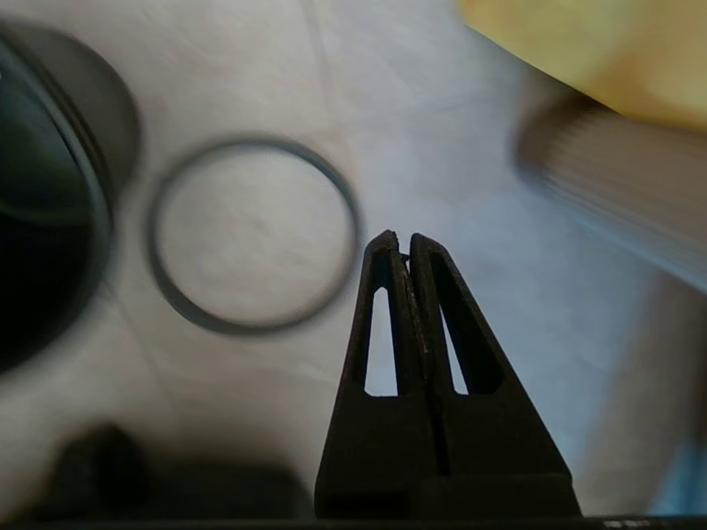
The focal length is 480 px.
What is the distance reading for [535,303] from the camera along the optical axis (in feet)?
2.338

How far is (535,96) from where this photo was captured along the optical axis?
1.902 ft

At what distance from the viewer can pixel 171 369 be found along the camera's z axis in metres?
0.631

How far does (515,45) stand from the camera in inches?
18.98

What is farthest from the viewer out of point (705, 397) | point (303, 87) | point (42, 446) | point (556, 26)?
point (705, 397)

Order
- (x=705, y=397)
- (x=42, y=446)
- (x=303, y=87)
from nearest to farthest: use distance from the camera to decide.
(x=303, y=87) → (x=42, y=446) → (x=705, y=397)

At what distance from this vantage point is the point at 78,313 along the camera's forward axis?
0.998 ft

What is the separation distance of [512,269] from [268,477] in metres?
0.490

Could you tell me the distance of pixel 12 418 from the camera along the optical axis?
61.3 cm

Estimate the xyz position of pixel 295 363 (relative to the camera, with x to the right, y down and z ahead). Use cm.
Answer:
(-8.0, 13.8, 66.8)

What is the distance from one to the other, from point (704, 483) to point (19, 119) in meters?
1.305

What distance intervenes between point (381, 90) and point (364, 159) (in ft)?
0.264

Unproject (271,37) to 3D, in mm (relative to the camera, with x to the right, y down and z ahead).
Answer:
(-85, -235, 494)

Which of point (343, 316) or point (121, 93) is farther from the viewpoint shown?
point (343, 316)

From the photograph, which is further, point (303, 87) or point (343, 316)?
point (343, 316)

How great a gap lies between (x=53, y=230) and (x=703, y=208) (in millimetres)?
594

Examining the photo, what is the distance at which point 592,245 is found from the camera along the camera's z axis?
0.690m

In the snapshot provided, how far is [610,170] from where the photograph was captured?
43.1cm

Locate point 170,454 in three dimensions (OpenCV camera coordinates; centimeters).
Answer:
(-26.2, 27.2, 68.7)

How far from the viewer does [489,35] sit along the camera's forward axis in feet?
1.630

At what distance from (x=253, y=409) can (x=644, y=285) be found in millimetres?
639

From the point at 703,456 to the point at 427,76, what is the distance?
0.962m

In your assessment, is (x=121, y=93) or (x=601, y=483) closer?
(x=121, y=93)
